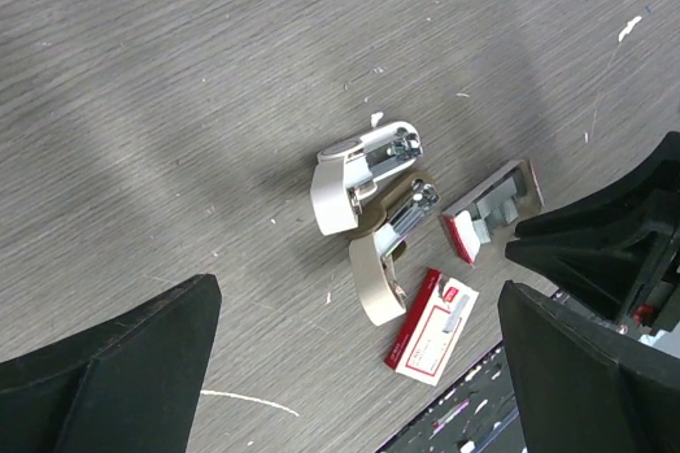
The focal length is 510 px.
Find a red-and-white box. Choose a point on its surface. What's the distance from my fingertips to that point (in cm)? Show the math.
Where the fingertips would meet: pixel (357, 287), depth ≈ 14.9 cm
Red-and-white box: pixel (444, 304), depth ≈ 32.1 cm
Forward = object depth − fingertip depth = 32.1 − 14.9 = 17.2 cm
Right of the fingertips ≈ 5.2 cm
Down from the fingertips ≈ 3.0 cm
Straight-line distance = √(forward² + right² + down²) = √(17.2² + 5.2² + 3.0²) = 18.2 cm
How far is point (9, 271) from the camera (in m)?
0.22
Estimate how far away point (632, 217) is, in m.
0.25
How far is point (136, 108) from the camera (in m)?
0.23
